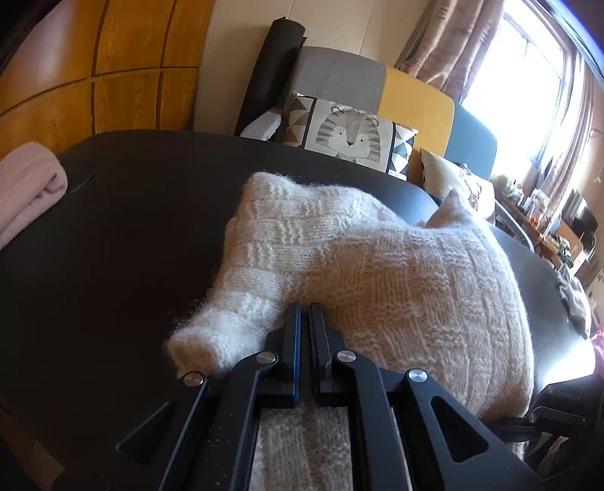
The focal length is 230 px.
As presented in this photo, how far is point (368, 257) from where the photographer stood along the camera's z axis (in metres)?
0.125

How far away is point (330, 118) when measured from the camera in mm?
739

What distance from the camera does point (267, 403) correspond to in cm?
6.5

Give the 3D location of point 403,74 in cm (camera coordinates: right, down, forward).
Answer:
(47.0, -79.0, 72.7)

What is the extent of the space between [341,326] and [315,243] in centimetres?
4.9

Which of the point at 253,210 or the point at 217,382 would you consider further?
the point at 253,210

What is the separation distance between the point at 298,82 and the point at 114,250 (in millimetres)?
934

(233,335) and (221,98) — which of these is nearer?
(233,335)

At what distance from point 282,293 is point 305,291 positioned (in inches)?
0.50

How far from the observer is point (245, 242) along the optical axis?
12.7 centimetres

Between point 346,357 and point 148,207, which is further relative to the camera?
point 148,207

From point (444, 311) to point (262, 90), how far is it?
1.045 metres

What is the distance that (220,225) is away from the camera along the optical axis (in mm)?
208

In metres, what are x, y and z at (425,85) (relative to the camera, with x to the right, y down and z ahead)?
(0.585, -0.763, 0.737)

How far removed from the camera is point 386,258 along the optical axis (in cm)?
12.2

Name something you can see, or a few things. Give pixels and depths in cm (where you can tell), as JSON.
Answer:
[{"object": "fluffy cream knitted sweater", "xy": [378, 264], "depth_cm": 12.1}, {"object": "grey cloth", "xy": [574, 302]}, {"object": "folded pink garment", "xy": [26, 189]}, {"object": "dark table", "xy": [132, 227], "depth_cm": 17.8}, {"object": "bright window", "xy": [529, 94]}, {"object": "tiger-print cushion", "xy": [351, 136], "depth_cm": 75.4}]

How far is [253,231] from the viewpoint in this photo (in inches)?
5.13

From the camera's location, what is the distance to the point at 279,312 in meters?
0.113
